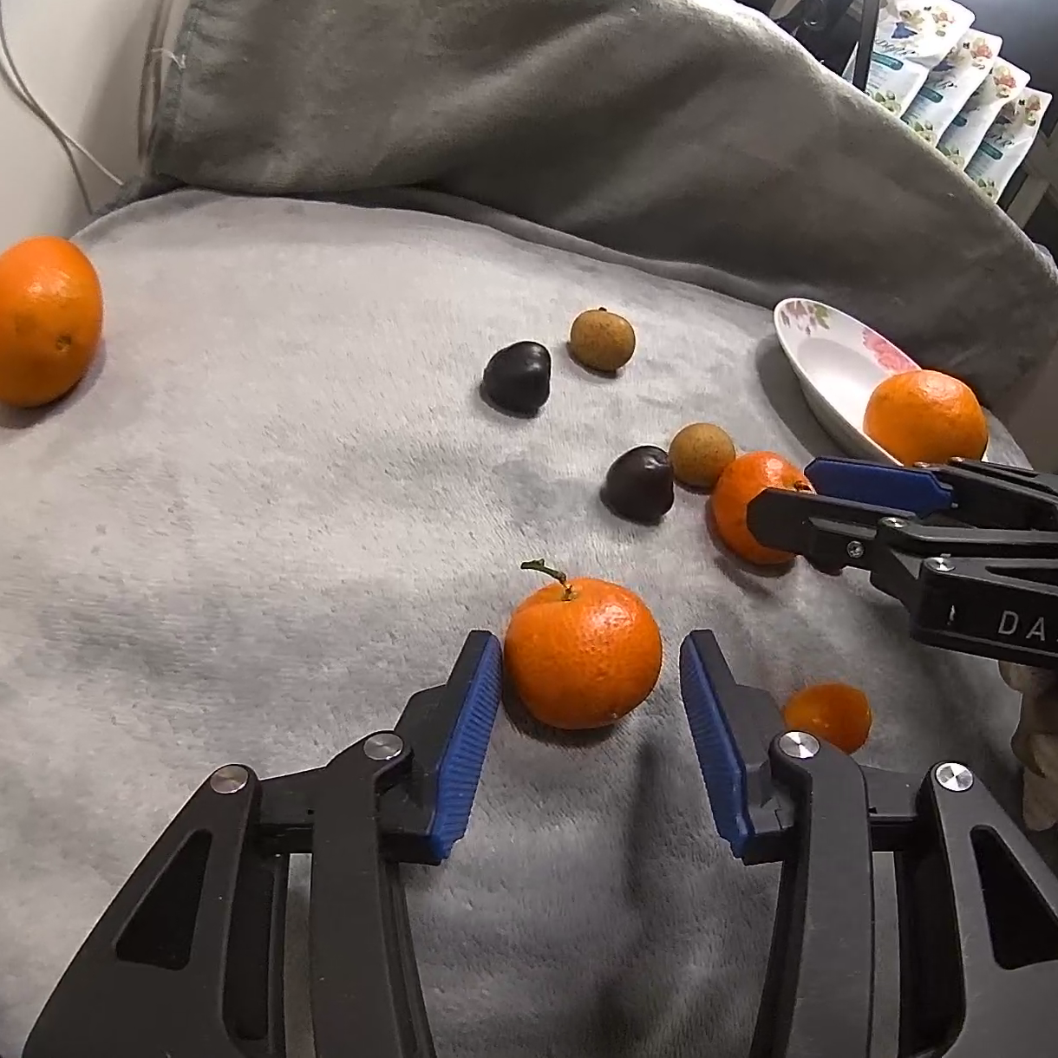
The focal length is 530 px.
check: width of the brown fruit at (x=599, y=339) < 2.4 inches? yes
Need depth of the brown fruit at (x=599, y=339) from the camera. Depth: 8.7 inches.
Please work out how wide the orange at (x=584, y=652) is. Approximately 1.4 inches.
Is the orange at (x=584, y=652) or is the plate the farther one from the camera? That would be the plate.
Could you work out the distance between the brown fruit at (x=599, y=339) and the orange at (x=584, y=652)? Just about 6.0 inches.
